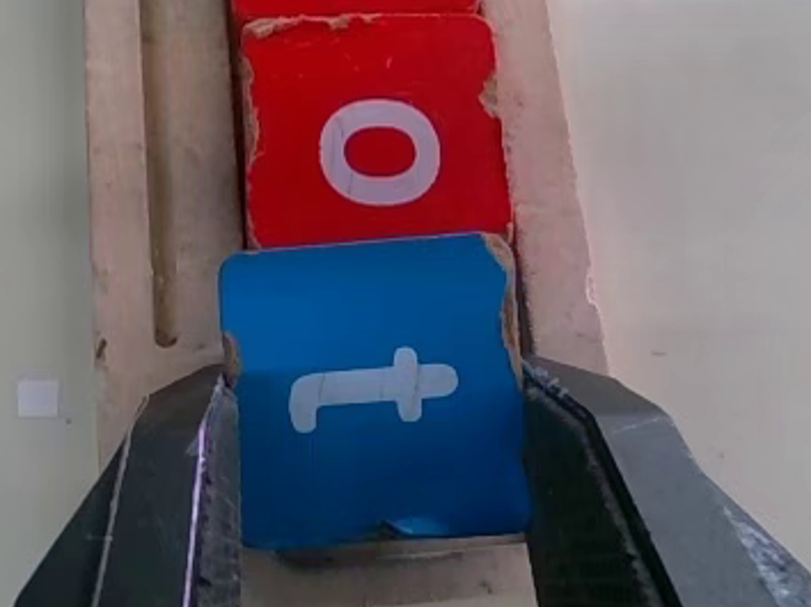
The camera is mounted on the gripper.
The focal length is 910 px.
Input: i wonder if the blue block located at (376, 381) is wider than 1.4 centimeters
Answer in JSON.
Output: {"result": true}
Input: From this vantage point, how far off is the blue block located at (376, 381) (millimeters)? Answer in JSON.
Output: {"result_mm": 94}
